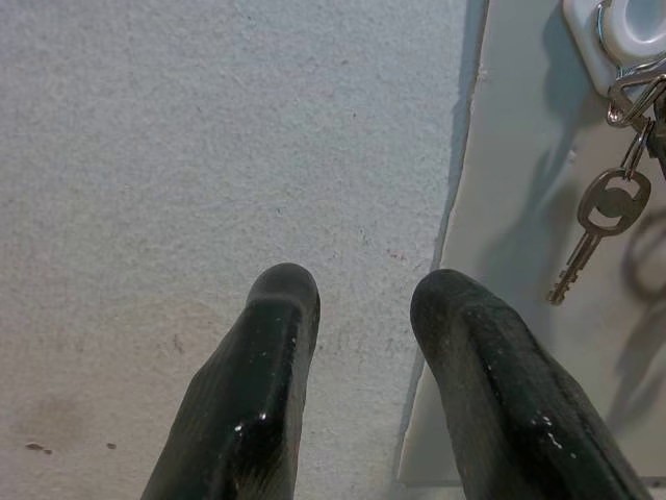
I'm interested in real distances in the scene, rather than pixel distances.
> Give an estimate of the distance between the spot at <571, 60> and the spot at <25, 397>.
Best guess: 24.9 cm.
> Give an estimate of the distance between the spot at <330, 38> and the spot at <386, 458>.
Best guess: 18.6 cm.
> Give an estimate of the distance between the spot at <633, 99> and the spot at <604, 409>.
Best guess: 14.8 cm.
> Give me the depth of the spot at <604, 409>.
Its depth is about 21.0 cm.
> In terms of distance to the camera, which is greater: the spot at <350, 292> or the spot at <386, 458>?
That would be the spot at <386, 458>.
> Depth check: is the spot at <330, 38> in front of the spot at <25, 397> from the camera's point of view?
yes
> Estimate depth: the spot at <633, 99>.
Roughly 15.8 cm.
